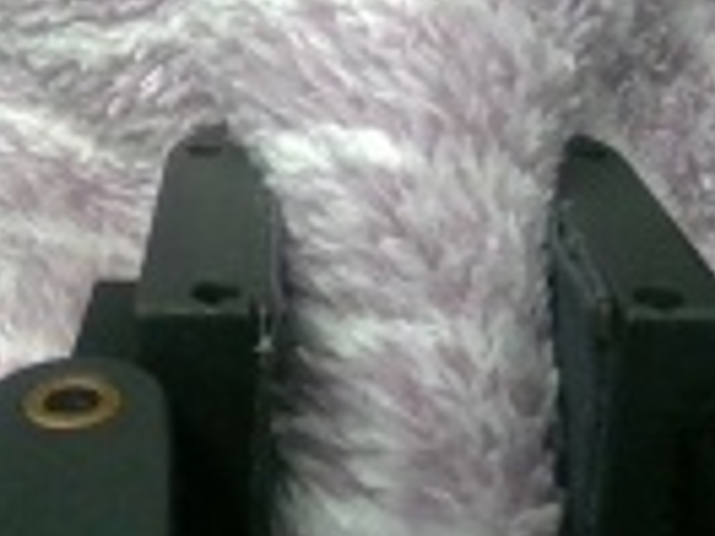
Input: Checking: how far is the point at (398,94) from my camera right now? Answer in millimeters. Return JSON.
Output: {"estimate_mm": 91}
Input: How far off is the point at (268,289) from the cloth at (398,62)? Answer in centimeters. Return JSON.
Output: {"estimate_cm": 2.4}
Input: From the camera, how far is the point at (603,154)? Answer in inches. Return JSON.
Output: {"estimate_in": 3.9}
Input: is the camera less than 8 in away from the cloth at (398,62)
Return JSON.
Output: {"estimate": true}
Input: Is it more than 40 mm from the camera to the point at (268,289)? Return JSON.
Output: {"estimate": true}
